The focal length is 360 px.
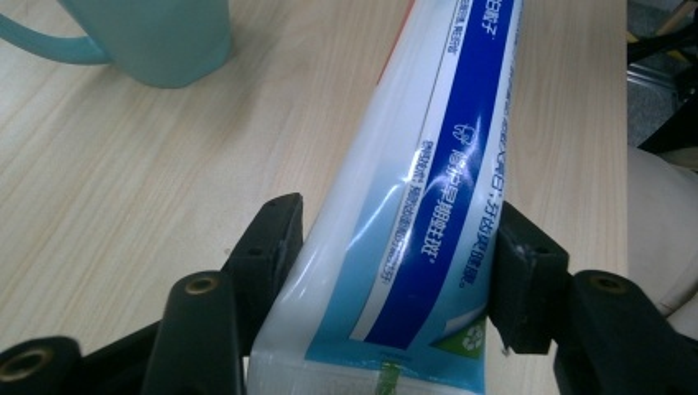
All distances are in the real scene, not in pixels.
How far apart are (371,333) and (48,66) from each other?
0.250m

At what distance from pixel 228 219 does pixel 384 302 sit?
5.56 inches

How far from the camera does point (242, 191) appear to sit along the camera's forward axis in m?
0.201

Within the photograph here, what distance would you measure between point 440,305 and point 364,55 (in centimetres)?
21.1

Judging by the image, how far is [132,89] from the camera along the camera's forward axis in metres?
0.213

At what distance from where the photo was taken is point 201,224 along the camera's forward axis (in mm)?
192

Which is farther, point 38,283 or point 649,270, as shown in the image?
point 649,270

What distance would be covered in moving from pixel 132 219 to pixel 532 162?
0.244 m

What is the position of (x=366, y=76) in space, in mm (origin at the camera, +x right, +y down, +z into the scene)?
(11, -82, 242)

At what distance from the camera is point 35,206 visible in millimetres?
183

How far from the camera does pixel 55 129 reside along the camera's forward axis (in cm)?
19.8

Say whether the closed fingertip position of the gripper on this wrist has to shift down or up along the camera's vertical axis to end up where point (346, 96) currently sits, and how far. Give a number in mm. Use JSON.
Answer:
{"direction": "up", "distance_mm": 74}

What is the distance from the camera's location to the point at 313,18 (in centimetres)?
25.2

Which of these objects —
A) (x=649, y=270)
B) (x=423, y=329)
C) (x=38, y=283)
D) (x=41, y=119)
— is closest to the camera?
(x=423, y=329)

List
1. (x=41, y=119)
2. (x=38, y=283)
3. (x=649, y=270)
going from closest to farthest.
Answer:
(x=38, y=283)
(x=41, y=119)
(x=649, y=270)

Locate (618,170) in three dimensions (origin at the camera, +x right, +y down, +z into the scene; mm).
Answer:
(185, -19, 244)

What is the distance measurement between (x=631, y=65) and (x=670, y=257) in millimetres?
1103

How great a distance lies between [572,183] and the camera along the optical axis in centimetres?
23.5

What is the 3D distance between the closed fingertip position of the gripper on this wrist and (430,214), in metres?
0.037

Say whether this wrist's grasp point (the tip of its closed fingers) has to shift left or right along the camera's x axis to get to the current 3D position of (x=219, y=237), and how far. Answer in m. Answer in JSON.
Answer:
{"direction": "left", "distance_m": 0.079}

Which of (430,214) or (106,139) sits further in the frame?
(106,139)

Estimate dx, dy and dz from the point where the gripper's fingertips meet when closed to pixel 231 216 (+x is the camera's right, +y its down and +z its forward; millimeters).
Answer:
(-74, 3, 83)

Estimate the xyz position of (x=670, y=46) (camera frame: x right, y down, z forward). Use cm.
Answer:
(92.3, -43.3, 102.0)

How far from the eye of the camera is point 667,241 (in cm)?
30.0

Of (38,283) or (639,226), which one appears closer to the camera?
(38,283)

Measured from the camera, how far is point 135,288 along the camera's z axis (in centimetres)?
17.7

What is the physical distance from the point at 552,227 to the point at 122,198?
0.823 ft
